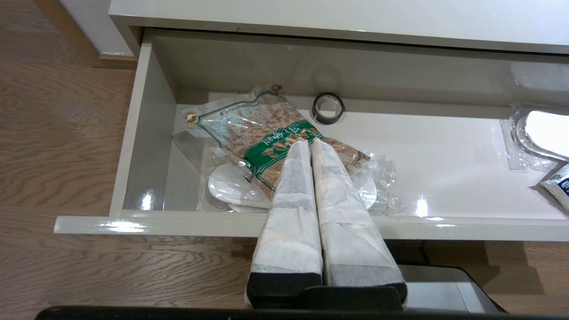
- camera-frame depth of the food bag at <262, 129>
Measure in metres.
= 0.54
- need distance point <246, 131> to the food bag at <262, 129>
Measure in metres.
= 0.03
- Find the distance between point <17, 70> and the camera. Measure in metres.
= 1.04
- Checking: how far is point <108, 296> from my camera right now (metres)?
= 0.83
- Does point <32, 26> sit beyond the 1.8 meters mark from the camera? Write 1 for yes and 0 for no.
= 0
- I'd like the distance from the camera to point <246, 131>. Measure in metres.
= 0.54
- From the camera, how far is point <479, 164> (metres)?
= 0.61
